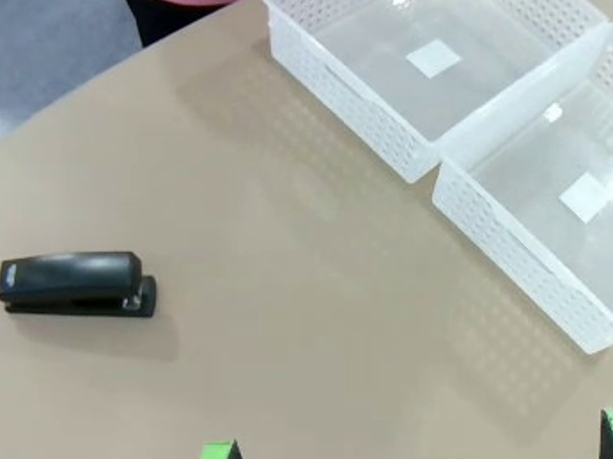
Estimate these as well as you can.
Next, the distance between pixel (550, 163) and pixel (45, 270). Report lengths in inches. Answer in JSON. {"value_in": 17.9}
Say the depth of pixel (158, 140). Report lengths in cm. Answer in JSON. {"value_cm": 55.5}
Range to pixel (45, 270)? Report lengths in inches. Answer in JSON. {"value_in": 17.3}
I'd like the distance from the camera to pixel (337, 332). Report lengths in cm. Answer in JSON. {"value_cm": 48.7}
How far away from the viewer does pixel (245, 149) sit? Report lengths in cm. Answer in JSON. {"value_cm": 55.9}
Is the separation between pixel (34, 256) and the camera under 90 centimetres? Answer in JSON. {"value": true}
